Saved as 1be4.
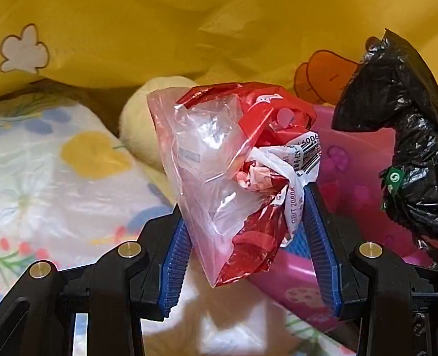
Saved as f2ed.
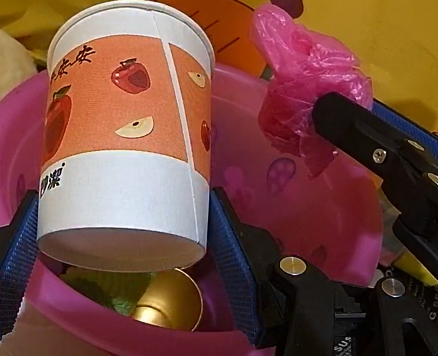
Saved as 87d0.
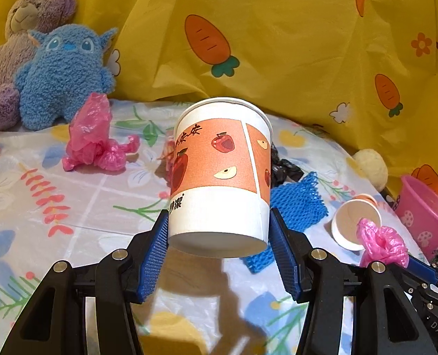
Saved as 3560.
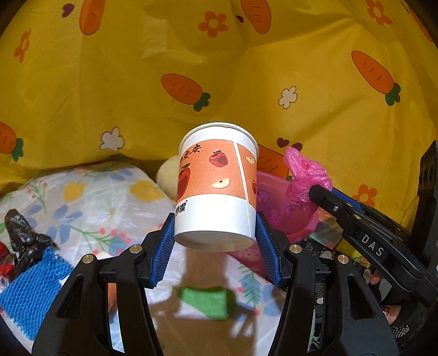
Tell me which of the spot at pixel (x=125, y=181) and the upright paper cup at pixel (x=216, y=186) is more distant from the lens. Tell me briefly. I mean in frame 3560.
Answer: Looks like the spot at pixel (x=125, y=181).
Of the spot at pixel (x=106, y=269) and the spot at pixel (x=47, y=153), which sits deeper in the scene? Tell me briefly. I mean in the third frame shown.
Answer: The farther one is the spot at pixel (x=47, y=153).
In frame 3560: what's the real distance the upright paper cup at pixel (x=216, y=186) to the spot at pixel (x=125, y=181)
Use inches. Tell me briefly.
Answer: I get 13.2 inches.
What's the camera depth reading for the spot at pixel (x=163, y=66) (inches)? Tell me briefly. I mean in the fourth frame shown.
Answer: About 14.8 inches from the camera.
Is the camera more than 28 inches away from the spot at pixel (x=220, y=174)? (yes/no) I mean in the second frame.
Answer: no
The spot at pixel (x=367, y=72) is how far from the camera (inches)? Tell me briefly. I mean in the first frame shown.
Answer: 7.0 inches.
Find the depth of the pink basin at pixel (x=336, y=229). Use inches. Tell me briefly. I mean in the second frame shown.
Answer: I'd estimate 9.0 inches.
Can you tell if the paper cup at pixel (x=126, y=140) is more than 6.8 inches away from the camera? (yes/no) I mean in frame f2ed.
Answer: no
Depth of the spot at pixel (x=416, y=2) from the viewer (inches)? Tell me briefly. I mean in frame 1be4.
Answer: Around 11.0 inches.
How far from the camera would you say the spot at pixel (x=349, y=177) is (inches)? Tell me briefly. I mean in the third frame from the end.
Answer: The depth is 9.2 inches.
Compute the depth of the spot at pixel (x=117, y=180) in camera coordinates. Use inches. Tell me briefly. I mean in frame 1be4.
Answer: Somewhere near 12.2 inches.
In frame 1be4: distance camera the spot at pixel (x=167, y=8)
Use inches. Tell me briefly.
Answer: 16.4 inches from the camera.
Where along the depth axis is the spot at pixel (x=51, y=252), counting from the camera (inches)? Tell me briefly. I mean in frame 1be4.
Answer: The depth is 9.3 inches.
